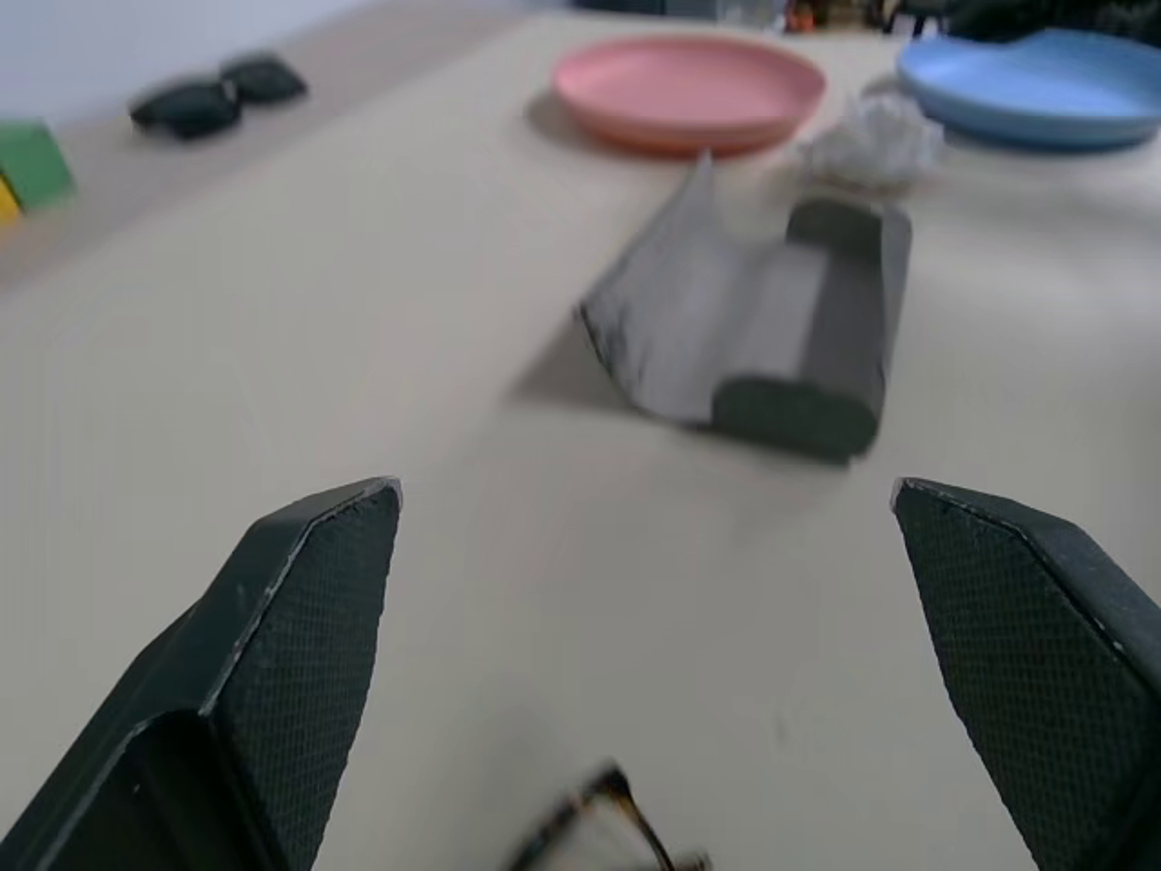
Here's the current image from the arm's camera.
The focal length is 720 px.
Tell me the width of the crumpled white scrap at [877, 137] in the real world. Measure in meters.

roughly 0.062 m

